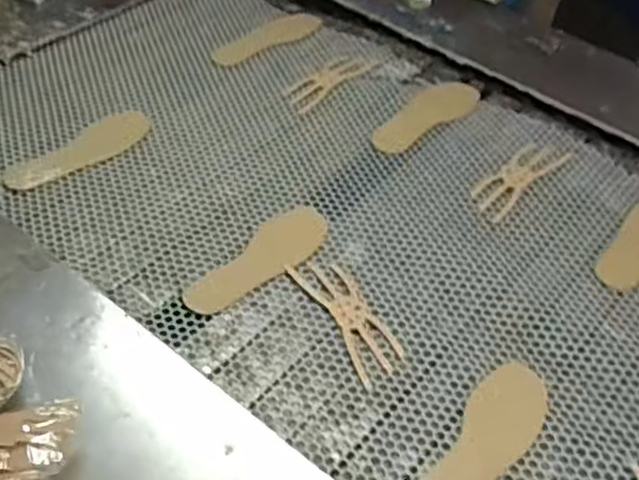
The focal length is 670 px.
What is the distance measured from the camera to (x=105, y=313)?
0.846 meters

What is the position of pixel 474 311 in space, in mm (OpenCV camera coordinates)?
(213, 104, 951)

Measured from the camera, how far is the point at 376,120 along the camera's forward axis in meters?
1.223

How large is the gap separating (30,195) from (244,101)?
41.7 cm

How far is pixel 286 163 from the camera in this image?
1.122m

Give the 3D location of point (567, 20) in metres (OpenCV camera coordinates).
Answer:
(0.683, -0.596, 2.015)

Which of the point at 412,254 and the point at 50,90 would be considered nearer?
the point at 412,254

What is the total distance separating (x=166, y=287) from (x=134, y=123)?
0.371m

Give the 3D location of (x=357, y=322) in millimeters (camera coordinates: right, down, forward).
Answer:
(49, 115, 903)

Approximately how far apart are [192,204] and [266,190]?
0.393 ft

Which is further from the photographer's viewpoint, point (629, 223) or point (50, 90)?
point (50, 90)

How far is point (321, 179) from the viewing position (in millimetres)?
1106

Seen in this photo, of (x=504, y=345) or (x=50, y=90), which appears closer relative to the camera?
(x=504, y=345)

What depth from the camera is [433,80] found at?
131.7 centimetres

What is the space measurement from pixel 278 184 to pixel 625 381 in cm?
57.3

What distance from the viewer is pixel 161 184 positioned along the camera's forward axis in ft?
3.499

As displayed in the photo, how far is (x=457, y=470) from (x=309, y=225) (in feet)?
1.374

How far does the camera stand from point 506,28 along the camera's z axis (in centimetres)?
146.5

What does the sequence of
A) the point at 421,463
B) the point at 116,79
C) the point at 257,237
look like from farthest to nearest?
the point at 116,79 > the point at 257,237 > the point at 421,463

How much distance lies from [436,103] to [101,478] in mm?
880

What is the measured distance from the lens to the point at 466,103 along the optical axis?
1.271 m

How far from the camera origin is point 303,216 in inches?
40.83

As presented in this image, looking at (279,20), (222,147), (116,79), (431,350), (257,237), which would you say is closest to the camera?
(431,350)
